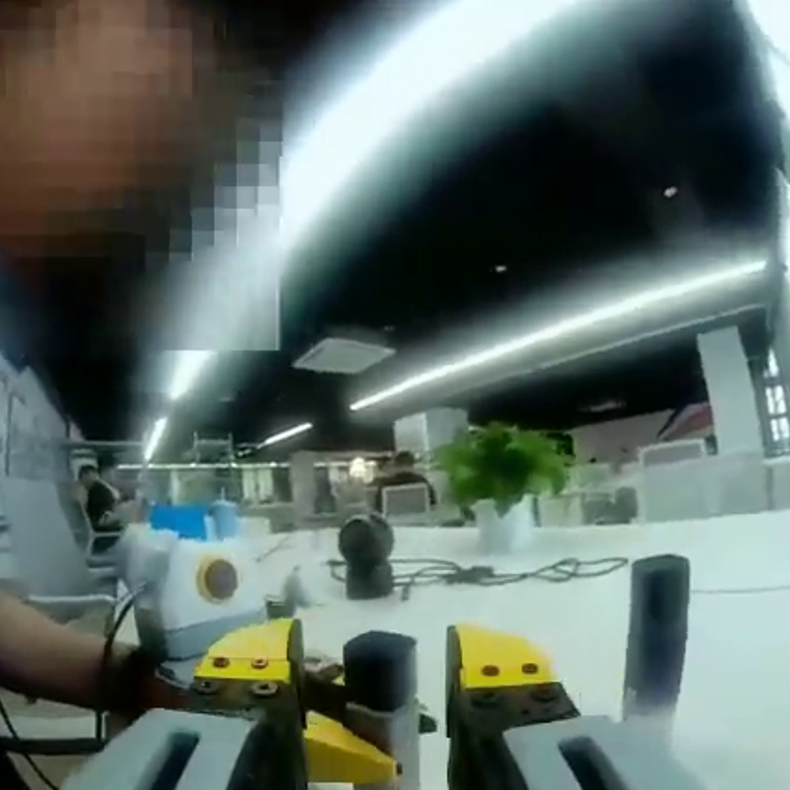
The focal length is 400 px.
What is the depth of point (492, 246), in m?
2.558
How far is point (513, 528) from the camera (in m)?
0.894
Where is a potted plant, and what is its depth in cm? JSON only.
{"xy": [498, 466], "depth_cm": 87.6}
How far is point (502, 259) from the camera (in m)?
2.711
